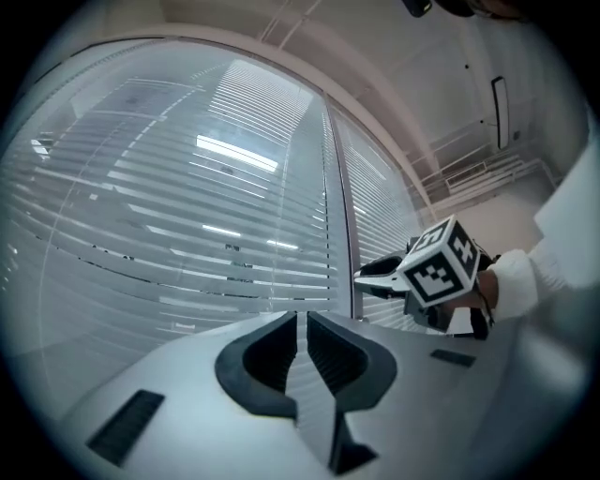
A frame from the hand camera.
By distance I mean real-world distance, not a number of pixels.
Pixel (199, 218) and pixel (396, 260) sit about 12.6 in from each other.
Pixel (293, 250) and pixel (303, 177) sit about 6.7 in from each other.
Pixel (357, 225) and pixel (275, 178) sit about 9.1 in from each other.
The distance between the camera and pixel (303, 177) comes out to 11.8 in.
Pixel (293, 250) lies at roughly 9.4 in from the camera.
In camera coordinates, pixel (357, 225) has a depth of 13.7 in.
